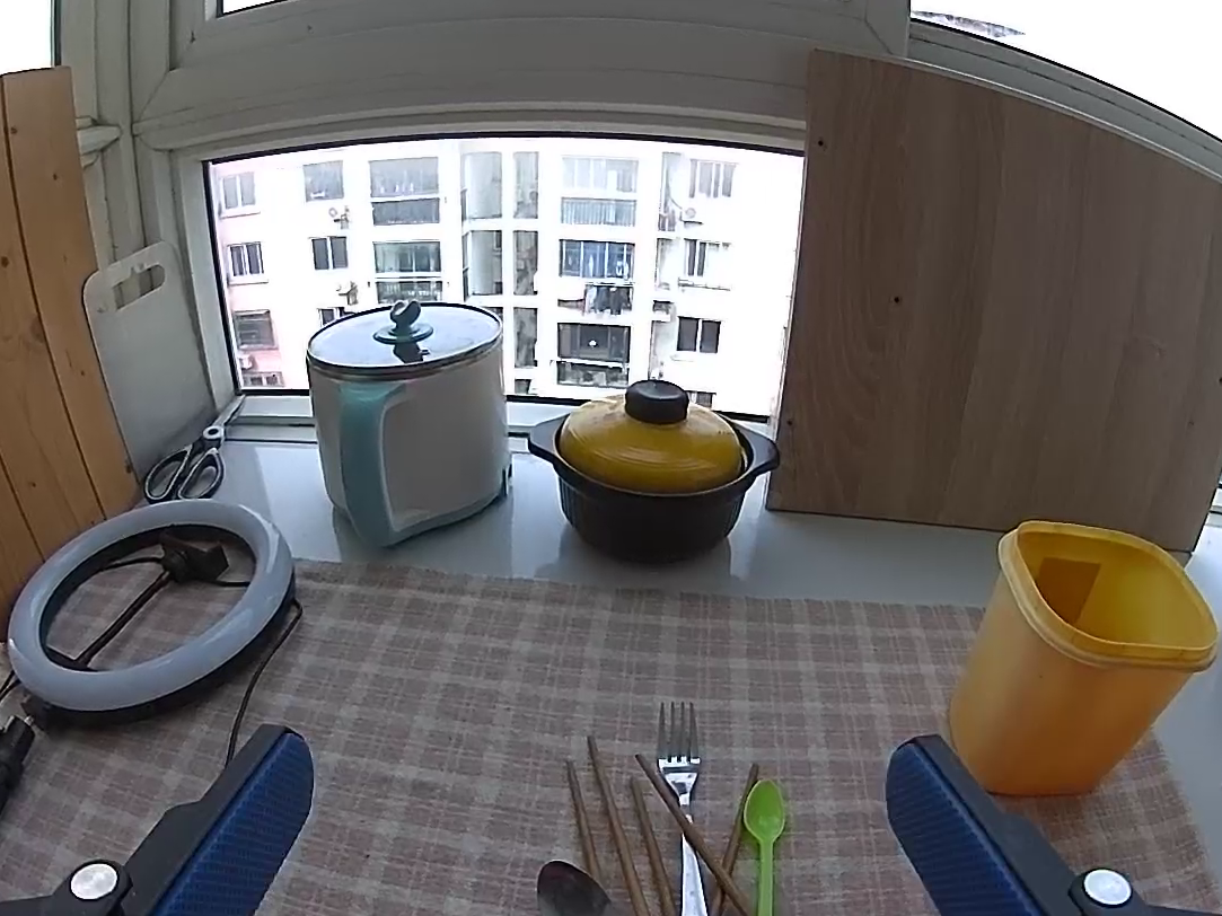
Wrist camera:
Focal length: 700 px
<question>Measured side to side, is the white pot at <410, 408> larger than 0.2 m?</question>
<answer>no</answer>
<question>Compare the depth of the metal fork at <679, 760> and the white pot at <410, 408>; which is closer to the camera?</question>
<answer>the metal fork</answer>
